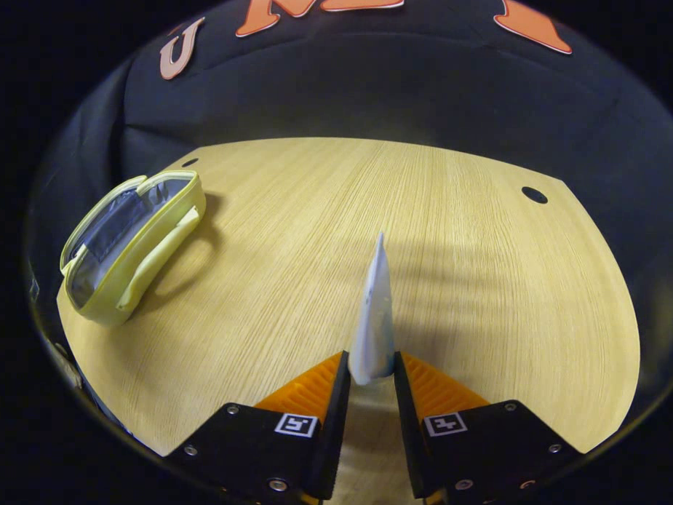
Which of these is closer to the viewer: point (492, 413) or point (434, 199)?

point (492, 413)

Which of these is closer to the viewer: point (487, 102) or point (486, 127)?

point (487, 102)

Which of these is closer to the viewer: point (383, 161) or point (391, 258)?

point (391, 258)

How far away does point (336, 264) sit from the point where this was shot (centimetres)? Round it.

approximately 23 centimetres

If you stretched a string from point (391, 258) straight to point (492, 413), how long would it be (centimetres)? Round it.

approximately 19 centimetres

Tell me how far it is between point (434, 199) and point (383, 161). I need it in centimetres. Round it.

approximately 15 centimetres

